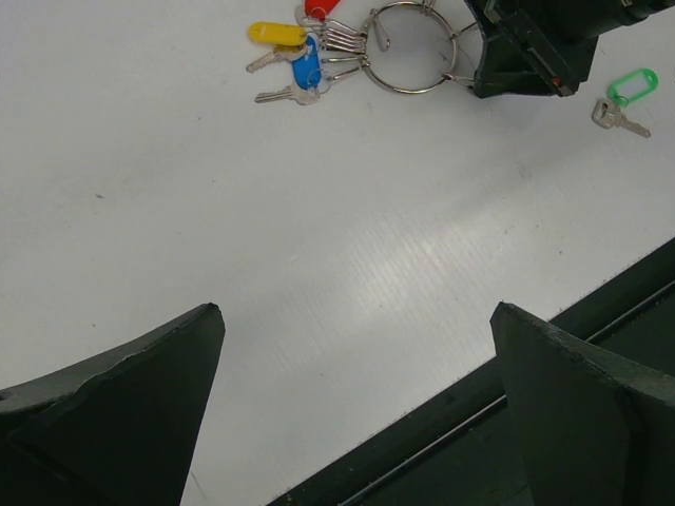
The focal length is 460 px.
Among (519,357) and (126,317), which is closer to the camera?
(519,357)

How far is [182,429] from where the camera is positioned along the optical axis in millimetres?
117

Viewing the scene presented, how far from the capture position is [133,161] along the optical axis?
1.235 feet

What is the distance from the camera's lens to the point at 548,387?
0.101 m

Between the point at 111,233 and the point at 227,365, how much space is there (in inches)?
5.46

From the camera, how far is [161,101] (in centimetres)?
38.2

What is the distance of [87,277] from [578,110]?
42.7cm

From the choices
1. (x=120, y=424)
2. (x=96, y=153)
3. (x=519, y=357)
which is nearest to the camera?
(x=120, y=424)

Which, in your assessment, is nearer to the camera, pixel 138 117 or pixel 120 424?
pixel 120 424

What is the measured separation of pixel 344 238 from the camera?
369 mm

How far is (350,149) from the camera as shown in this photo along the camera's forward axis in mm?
377

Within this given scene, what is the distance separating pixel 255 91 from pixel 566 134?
0.870 feet

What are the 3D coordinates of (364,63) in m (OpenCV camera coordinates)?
(0.023, -0.158, 0.383)

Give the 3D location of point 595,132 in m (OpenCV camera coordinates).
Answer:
(0.222, -0.104, 0.380)

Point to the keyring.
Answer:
[412, 92]

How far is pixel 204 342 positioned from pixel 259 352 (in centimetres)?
23.3

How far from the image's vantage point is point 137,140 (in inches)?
14.90

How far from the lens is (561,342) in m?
0.103

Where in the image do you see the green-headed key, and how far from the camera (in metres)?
(633, 84), 0.383 metres
